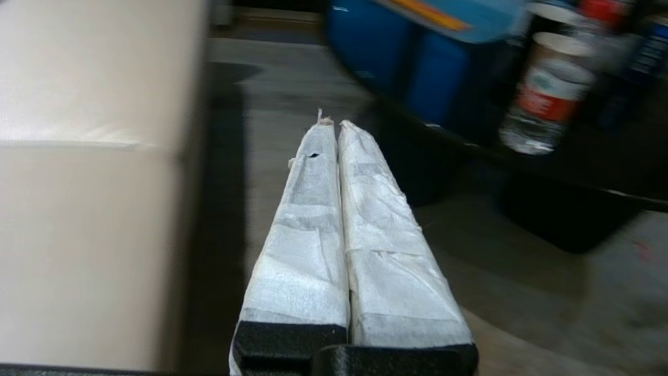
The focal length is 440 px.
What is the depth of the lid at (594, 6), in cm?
88.0
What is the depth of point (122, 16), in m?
0.81
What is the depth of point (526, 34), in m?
0.84
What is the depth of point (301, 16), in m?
2.08
